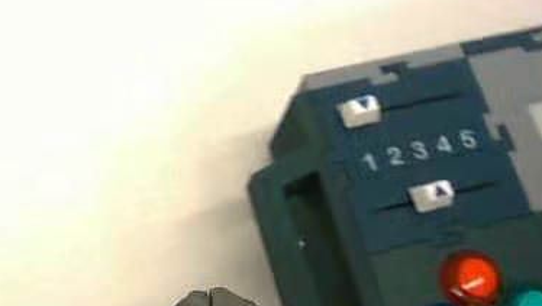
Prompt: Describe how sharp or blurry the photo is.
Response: Somewhat blurry

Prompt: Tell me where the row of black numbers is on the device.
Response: The numbers are white, not black, and they sit between the two sliders.

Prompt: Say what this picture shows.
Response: A dark device with two sliders, a row of numbers, and red and green rounded parts sits on a pale, brightly lit surface, with the tip of a dark gripper at the bottom edge.

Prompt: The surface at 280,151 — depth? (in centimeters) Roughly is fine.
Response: 41 centimetres.

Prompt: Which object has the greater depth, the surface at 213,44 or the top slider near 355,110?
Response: The surface at 213,44.

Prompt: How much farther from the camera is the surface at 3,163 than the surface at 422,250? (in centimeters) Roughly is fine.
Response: 6 centimetres.

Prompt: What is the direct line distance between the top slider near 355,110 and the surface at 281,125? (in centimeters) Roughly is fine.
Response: 6 centimetres.

